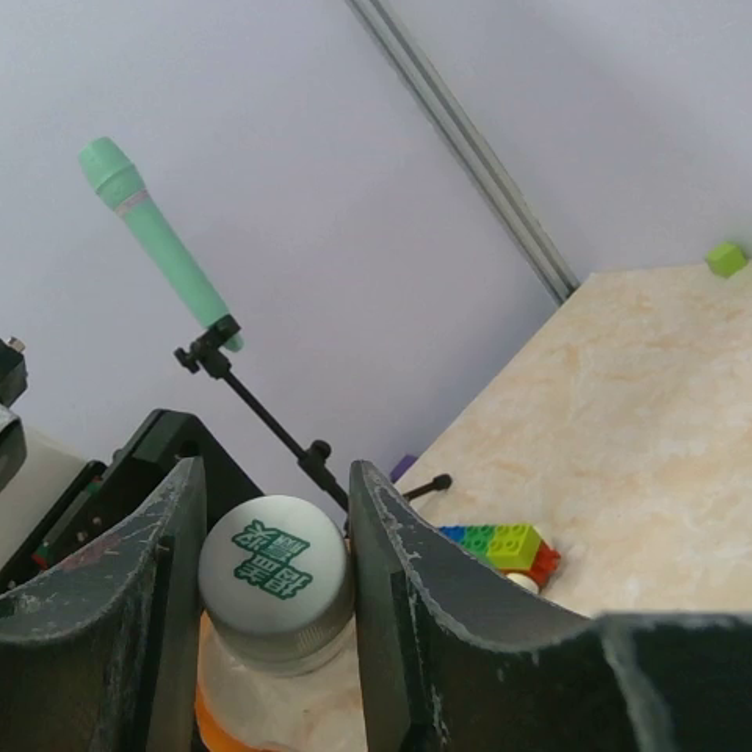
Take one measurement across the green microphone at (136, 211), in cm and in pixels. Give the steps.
Real size ≈ 19.8 cm
Edge pixels: (90, 142), (211, 323)
Apparent size = √((211 - 90)² + (323 - 142)²) = 218 px
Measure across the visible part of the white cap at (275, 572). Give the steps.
Real size ≈ 3.3 cm
Edge pixels: (275, 495), (275, 672)
Apparent size = 672 - 495 = 177 px
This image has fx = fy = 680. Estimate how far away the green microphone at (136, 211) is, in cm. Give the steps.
Distance = focal length · real size / apparent size = 680 · 19.8 / 218 = 61.8 cm
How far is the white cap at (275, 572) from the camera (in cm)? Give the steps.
Distance = focal length · real size / apparent size = 680 · 3.3 / 177 = 12.7 cm
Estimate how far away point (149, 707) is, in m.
0.082
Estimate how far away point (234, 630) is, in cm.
12.1
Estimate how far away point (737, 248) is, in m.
0.698
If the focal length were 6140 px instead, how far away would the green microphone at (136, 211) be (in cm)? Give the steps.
Distance = focal length · real size / apparent size = 6140 · 19.8 / 218 = 557.7 cm
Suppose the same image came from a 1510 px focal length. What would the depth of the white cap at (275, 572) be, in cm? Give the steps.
Distance = focal length · real size / apparent size = 1510 · 3.3 / 177 = 28.2 cm
